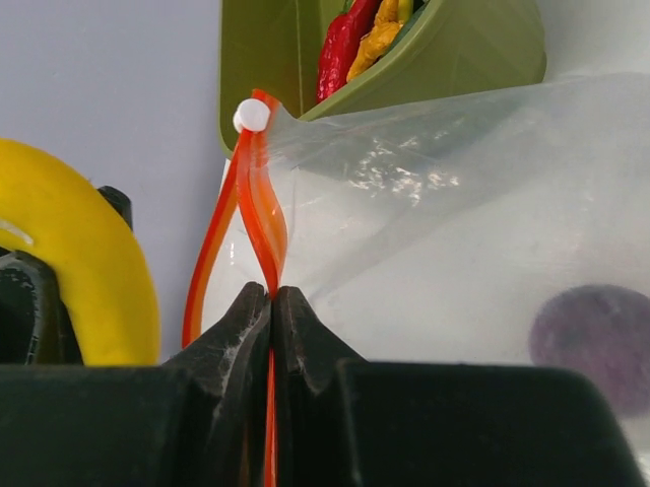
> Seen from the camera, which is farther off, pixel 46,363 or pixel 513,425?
pixel 46,363
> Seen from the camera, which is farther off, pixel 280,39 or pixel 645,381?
pixel 280,39
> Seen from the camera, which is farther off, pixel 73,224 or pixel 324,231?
pixel 324,231
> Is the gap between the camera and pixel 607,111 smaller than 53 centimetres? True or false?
true
